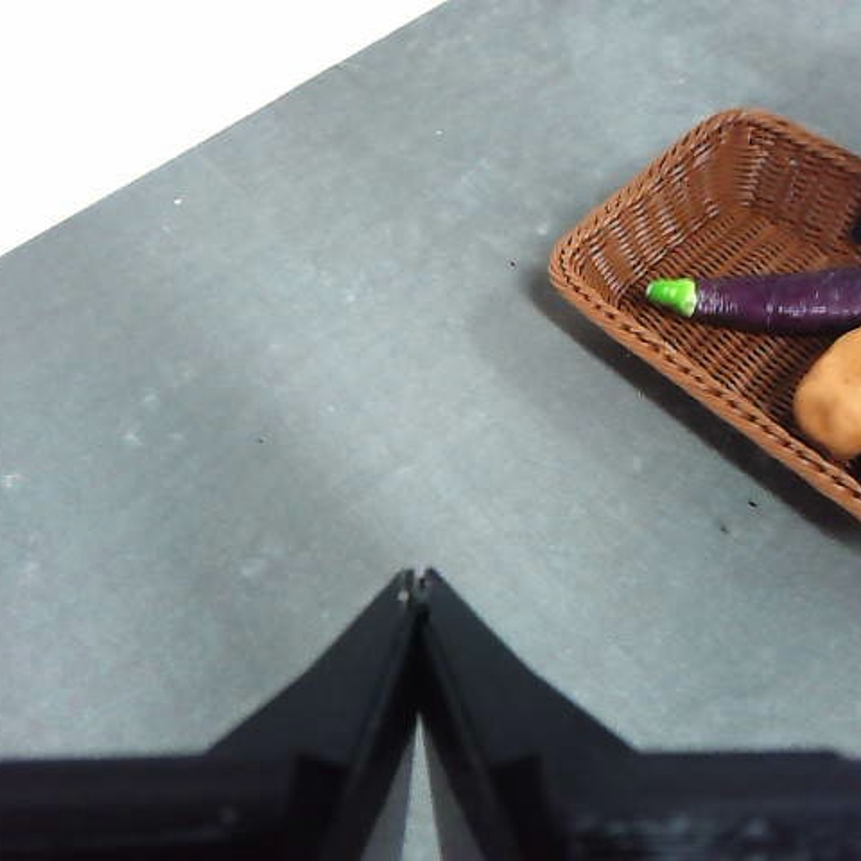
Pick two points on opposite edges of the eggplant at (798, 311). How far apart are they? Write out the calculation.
True size ≈ 3.9 cm
Opposite edges: (796, 274), (800, 333)
Apparent size = √((800 - 796)² + (333 - 274)²) = 59 px
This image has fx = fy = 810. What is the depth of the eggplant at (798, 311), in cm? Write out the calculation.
Depth = focal length · true size / apparent size = 810 · 3.9 / 59 = 53.5 cm
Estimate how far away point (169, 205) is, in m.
0.687
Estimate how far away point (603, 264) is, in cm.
55.1
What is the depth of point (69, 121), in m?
0.634
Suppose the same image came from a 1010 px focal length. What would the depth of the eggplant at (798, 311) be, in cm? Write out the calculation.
Depth = focal length · true size / apparent size = 1010 · 3.9 / 59 = 66.8 cm
